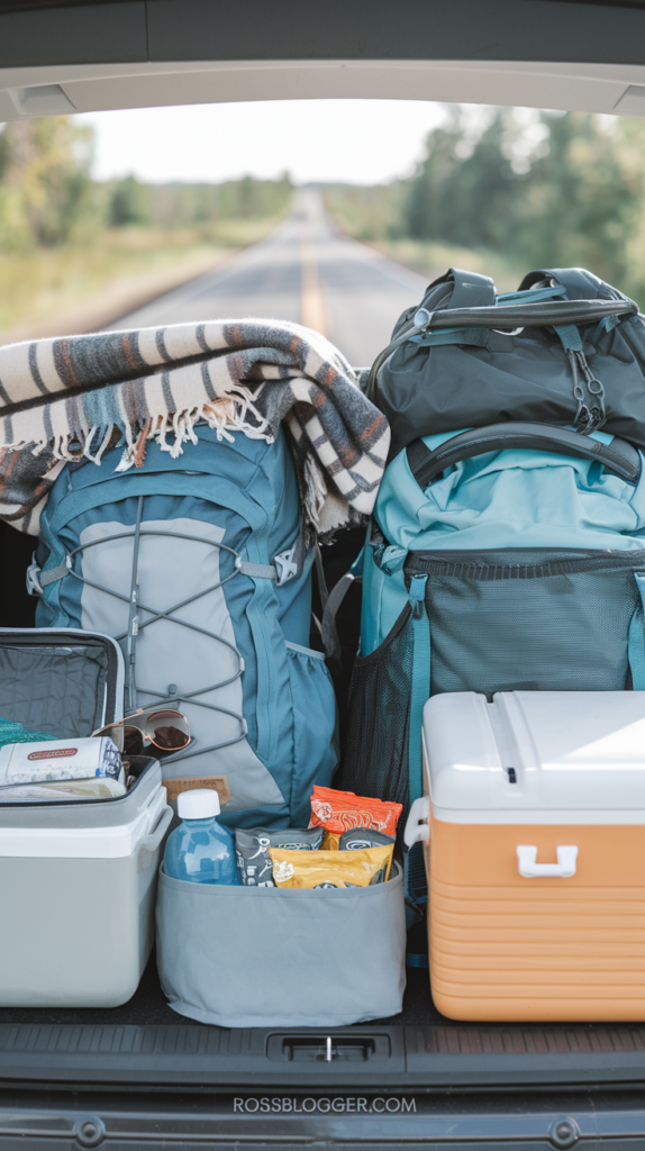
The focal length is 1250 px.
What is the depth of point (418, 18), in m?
1.542
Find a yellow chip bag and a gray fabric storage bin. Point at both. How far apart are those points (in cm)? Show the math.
Yellow chip bag: pixel (330, 868), depth: about 144.7 cm
Gray fabric storage bin: pixel (281, 952), depth: about 138.5 cm
Gap across the image: about 9.6 cm
Depth gap = 144.7 - 138.5 = 6.2 cm
Total distance = sqrt(gap across the image^2 + depth gap^2) = sqrt(9.6^2 + 6.2^2) = 11.4 cm
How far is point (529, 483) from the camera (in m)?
1.653
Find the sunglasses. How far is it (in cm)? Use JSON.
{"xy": [150, 732], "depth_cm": 157.8}
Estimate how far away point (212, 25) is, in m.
1.544
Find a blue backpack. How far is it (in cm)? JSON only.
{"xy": [202, 608], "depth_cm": 161.5}
